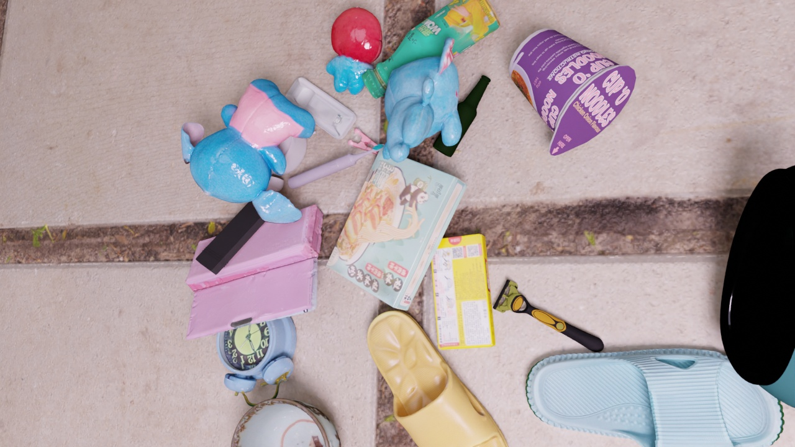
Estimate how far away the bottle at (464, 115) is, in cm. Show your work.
Opposite edges: (487, 76), (441, 153)
True span across the line of sight: about 12.8 cm
Span in pixels = sqrt((487 - 441)^2 + (153 - 76)^2) = 90 px
Focal length: about 570 px
Distance from the camera = focal length * true span / span in pixels = 570 * 12.8 / 90 = 81.1 cm
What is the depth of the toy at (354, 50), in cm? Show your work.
Opposite edges: (362, 8), (351, 94)
True span across the line of sight: about 13.5 cm
Span in pixels = sqrt((362 - 351)^2 + (94 - 8)^2) = 87 px
Distance from the camera = focal length * true span / span in pixels = 570 * 13.5 / 87 = 88.4 cm
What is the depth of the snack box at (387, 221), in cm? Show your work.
Opposite edges: (425, 165), (365, 290)
True span across the line of sight: about 19.7 cm
Span in pixels = sqrt((425 - 365)^2 + (290 - 165)^2) = 139 px
Distance from the camera = focal length * true span / span in pixels = 570 * 19.7 / 139 = 80.8 cm
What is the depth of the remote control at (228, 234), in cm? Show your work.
Opposite edges: (256, 210), (204, 266)
True span across the line of sight: about 12.0 cm
Span in pixels = sqrt((256 - 204)^2 + (266 - 210)^2) = 76 px
Distance from the camera = focal length * true span / span in pixels = 570 * 12.0 / 76 = 90.0 cm
